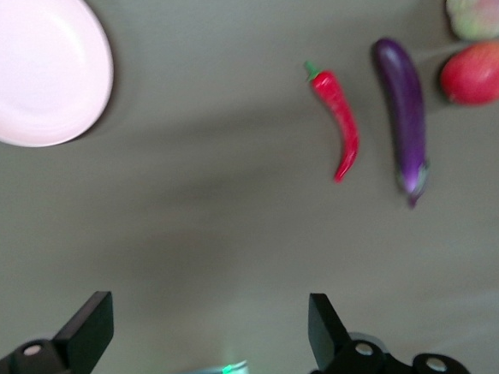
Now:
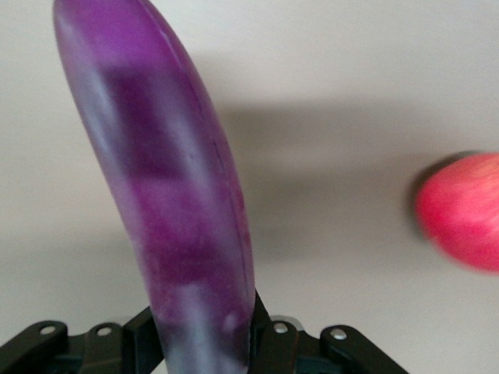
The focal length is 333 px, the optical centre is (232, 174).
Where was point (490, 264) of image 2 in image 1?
[481, 98]
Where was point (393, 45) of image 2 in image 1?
out of view
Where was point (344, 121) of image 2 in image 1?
[393, 38]
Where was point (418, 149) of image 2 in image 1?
[435, 49]
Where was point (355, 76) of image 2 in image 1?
[397, 13]
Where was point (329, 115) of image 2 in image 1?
[386, 37]
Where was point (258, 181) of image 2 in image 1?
[350, 80]
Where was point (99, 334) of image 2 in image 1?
on the gripper
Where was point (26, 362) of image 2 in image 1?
on the gripper
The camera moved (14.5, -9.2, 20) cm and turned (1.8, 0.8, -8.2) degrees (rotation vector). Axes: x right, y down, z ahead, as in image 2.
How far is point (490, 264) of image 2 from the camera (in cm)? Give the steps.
In image 1: (481, 98)
Lens distortion: small
With the camera's turn undone = (481, 98) rotated by (-1.8, -0.8, 8.2) degrees = (480, 145)
Disparity in y = 145 - 264 = -119 px
Pixels from centre = 145 - 174 = -29 px
Depth = (focal length * move down - pixels from centre * move ahead) / disparity = (333 * (-9.2) - (-29) * 20) / (-119) = (-3063.6 - (-580)) / (-119) = -2483.6 / (-119) = 20.9 cm
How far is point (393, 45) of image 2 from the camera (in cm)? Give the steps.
In image 1: out of view, so can't triangulate
Depth ~ 21.3 cm
